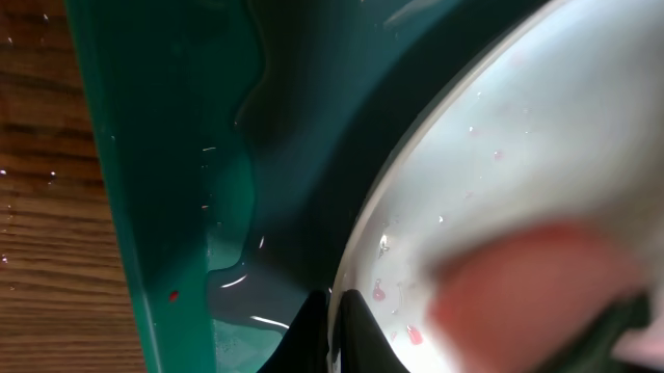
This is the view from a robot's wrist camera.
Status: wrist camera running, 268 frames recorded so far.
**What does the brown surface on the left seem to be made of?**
It seems to be made of wood.

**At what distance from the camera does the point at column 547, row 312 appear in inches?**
4.6 in

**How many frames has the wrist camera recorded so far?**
The wrist camera has recorded 268 frames so far.

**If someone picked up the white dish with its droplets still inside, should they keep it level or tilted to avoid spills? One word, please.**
Level

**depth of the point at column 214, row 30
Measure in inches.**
2.7 in

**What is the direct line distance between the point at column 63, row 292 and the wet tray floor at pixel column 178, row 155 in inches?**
2.2 in

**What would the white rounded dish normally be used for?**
Holding or serving food

